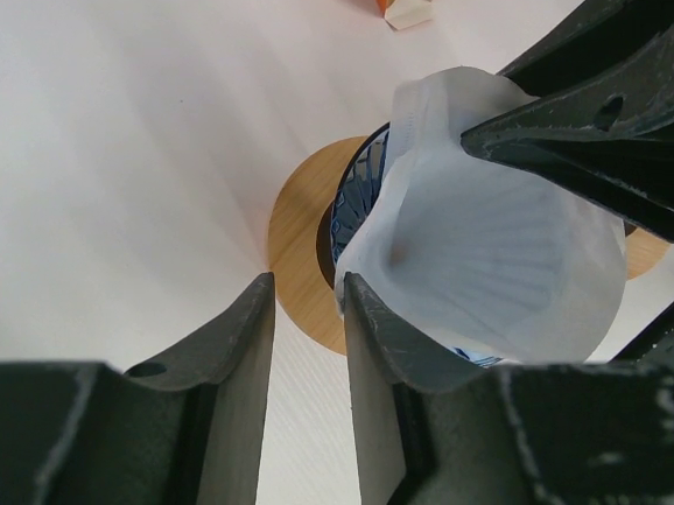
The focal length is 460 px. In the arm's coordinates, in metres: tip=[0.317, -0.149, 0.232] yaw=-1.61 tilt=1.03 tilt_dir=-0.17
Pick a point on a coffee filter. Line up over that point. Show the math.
Coffee filter: pixel (497, 260)
Spot straight below the gripper: (254, 287)
Error right in the image ≈ 0.085 m
Error up in the image ≈ 0.008 m
Image right, in the arm's axes = (cos(yaw), sin(yaw)) = (cos(-1.61), sin(-1.61)) = (-0.039, -0.999)
Image up, in the arm's axes = (-sin(yaw), cos(yaw)) = (0.999, -0.039)
Move = error right × image right + error up × image up = 0.085 × (-0.039, -0.999) + 0.008 × (0.999, -0.039) = (0.005, -0.085) m
Goal = tip + move = (0.317, -0.149) + (0.005, -0.085) = (0.322, -0.234) m
Distance to move = √(0.005² + (-0.085)²) = 0.085 m
Lined up already (within 0.02 m)? 0.085 ≥ 0.02, so no
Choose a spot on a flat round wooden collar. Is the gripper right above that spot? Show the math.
Flat round wooden collar: pixel (299, 237)
Spot straight below the gripper: (254, 287)
Error right in the image ≈ 0.012 m
Error up in the image ≈ 0.024 m
Image right, in the arm's axes = (cos(yaw), sin(yaw)) = (cos(-1.61), sin(-1.61)) = (-0.039, -0.999)
Image up, in the arm's axes = (-sin(yaw), cos(yaw)) = (0.999, -0.039)
Move = error right × image right + error up × image up = 0.012 × (-0.039, -0.999) + 0.024 × (0.999, -0.039) = (0.024, -0.013) m
Goal = tip + move = (0.317, -0.149) + (0.024, -0.013) = (0.341, -0.162) m
Distance to move = √(0.024² + (-0.013)²) = 0.027 m
Lined up (within 0.02 m)? 0.027 ≥ 0.02, so no
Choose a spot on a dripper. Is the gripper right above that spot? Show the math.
Dripper: pixel (359, 184)
Spot straight below the gripper: (254, 287)
Error right in the image ≈ 0.025 m
Error up in the image ≈ 0.038 m
Image right, in the arm's axes = (cos(yaw), sin(yaw)) = (cos(-1.61), sin(-1.61)) = (-0.039, -0.999)
Image up, in the arm's axes = (-sin(yaw), cos(yaw)) = (0.999, -0.039)
Move = error right × image right + error up × image up = 0.025 × (-0.039, -0.999) + 0.038 × (0.999, -0.039) = (0.037, -0.026) m
Goal = tip + move = (0.317, -0.149) + (0.037, -0.026) = (0.354, -0.175) m
Distance to move = √(0.037² + (-0.026)²) = 0.045 m
Lined up (within 0.02 m)? 0.045 ≥ 0.02, so no
